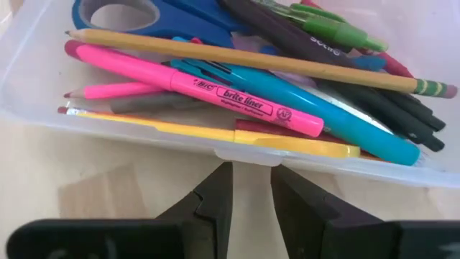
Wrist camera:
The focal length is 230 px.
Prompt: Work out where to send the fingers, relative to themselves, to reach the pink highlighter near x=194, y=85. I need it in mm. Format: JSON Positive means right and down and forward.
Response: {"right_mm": -26, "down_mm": -39, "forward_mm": 6}

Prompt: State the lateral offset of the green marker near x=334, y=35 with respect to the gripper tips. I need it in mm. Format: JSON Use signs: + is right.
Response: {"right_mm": 41}

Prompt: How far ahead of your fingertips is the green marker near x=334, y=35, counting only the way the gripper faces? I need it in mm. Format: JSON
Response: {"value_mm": 30}

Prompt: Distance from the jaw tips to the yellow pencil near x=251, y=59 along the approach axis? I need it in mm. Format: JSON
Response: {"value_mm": 10}

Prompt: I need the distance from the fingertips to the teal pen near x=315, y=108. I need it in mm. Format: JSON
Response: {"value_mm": 40}

